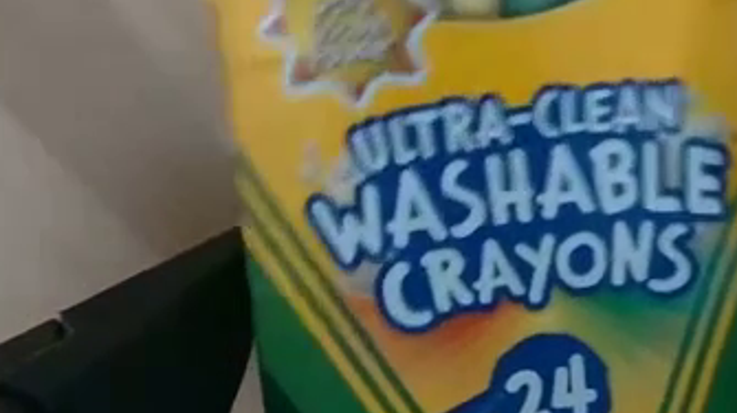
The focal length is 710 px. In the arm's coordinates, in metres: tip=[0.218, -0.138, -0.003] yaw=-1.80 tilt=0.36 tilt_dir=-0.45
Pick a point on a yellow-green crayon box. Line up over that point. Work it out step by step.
Yellow-green crayon box: pixel (507, 110)
Going straight down, the gripper lands at: (523, 253)
Offset right in the image ≈ -0.007 m
Offset up in the image ≈ 0.021 m
Image right, in the arm's axes = (cos(yaw), sin(yaw)) = (cos(-1.80), sin(-1.80)) = (-0.227, -0.974)
Image up, in the arm's axes = (-sin(yaw), cos(yaw)) = (0.974, -0.227)
Move = offset right × image right + offset up × image up = -0.007 × (-0.227, -0.974) + 0.021 × (0.974, -0.227) = (0.022, 0.002) m
Goal = tip + move = (0.218, -0.138) + (0.022, 0.002) = (0.240, -0.136) m
Length of the move = √(0.022² + 0.002²) = 0.022 m
Already lined up (within 0.02 m)? 0.022 ≥ 0.02, so no
